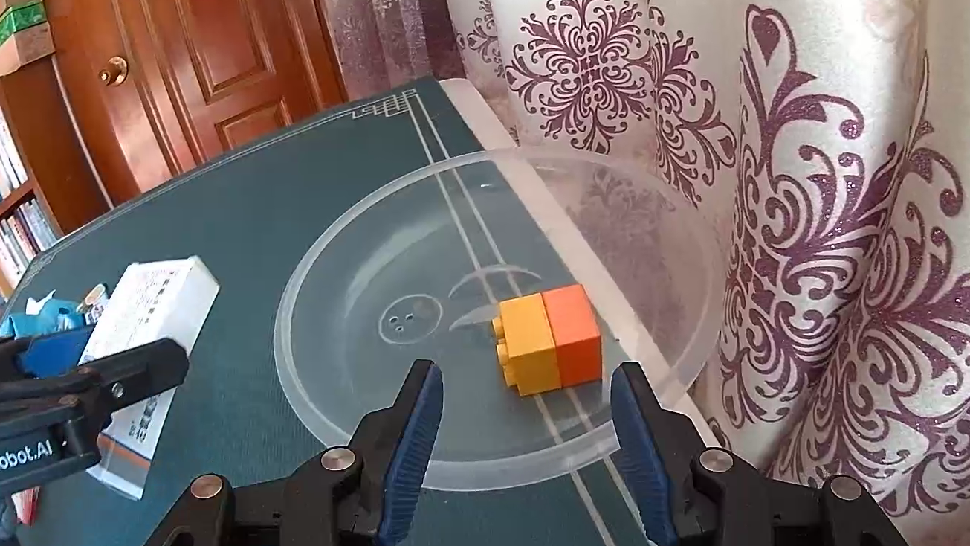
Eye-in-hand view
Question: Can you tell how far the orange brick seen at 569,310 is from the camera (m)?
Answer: 0.192

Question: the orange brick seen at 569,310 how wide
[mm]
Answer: 19

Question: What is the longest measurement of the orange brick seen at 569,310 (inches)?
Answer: 1.7

